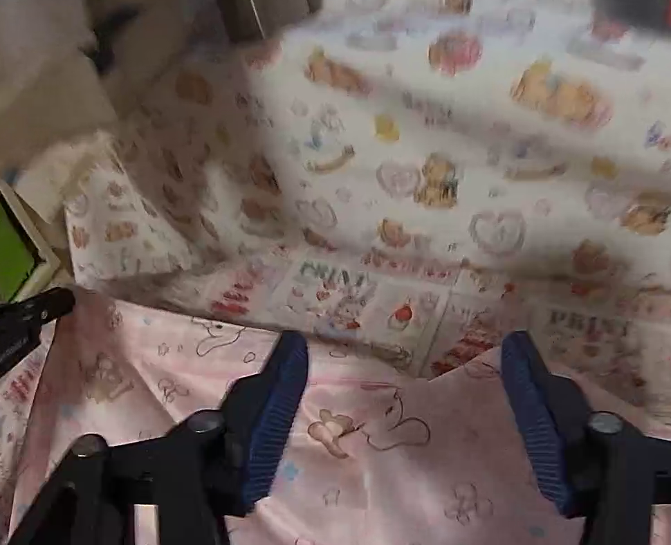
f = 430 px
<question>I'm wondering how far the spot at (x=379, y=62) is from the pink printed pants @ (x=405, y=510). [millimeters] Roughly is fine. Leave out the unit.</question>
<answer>224</answer>
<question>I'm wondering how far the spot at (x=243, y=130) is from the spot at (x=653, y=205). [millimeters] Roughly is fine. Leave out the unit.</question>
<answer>275</answer>
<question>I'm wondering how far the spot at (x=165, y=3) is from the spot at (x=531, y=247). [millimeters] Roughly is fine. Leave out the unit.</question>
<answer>317</answer>
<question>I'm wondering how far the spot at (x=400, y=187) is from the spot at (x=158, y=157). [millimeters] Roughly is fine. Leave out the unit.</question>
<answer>258</answer>
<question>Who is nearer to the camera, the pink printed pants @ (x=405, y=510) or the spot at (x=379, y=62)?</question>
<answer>pink printed pants @ (x=405, y=510)</answer>
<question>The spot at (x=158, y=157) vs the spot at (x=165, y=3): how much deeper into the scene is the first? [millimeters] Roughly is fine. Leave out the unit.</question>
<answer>131</answer>
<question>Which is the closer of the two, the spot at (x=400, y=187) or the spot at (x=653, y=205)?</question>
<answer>spot at (x=653, y=205)</answer>
